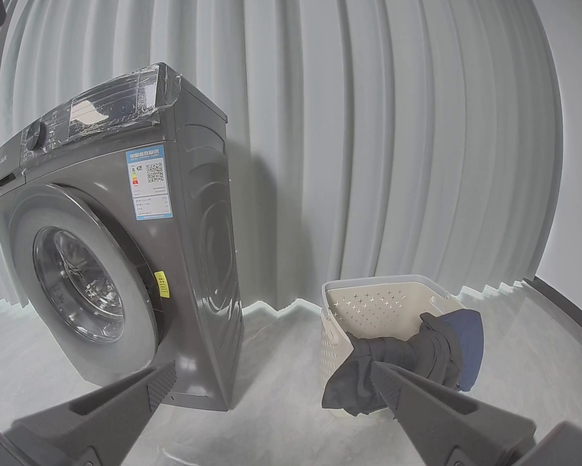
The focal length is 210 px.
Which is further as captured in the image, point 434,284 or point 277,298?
point 277,298

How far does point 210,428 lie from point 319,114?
3.763 ft

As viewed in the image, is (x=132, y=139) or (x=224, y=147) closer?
(x=132, y=139)

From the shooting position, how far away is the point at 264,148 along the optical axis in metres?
0.792

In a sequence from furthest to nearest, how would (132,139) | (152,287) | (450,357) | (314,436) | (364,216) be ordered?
(364,216)
(314,436)
(450,357)
(152,287)
(132,139)

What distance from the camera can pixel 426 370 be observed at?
14.51 inches

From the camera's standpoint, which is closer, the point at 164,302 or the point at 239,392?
the point at 164,302

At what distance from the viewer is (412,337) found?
0.423 meters

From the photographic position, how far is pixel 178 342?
0.379m

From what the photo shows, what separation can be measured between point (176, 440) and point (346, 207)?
1.039 metres

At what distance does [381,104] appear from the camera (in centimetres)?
74.1

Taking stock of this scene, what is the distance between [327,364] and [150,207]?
1.915 ft

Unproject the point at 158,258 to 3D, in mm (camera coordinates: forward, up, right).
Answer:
(318, -40, -226)

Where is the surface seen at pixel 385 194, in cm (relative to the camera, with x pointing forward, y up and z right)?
(86.8, 16.9, 39.9)

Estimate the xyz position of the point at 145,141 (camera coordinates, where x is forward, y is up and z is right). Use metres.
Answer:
(0.259, 0.141, -0.210)

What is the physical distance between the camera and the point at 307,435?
44.2cm

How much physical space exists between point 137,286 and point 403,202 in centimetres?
100.8

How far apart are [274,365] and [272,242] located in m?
0.489

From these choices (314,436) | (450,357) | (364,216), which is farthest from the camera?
(364,216)

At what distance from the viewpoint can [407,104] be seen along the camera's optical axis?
31.18 inches

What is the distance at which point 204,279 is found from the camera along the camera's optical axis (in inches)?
15.96

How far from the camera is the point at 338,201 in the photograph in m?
0.837

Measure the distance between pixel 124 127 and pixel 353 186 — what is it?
2.742 feet
